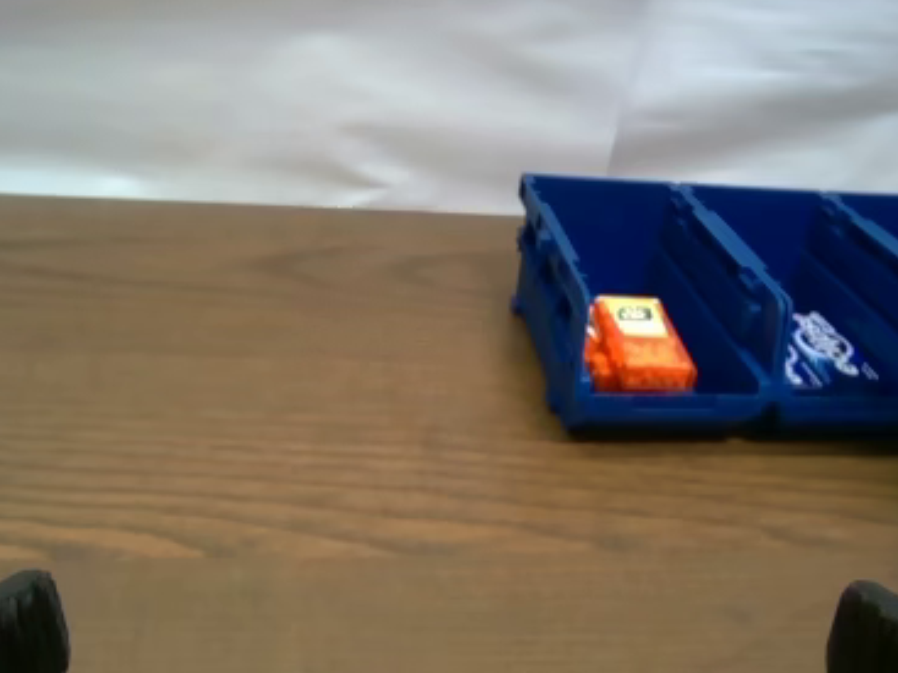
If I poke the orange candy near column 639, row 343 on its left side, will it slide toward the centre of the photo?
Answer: no
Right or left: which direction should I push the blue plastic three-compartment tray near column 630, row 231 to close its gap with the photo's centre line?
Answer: left
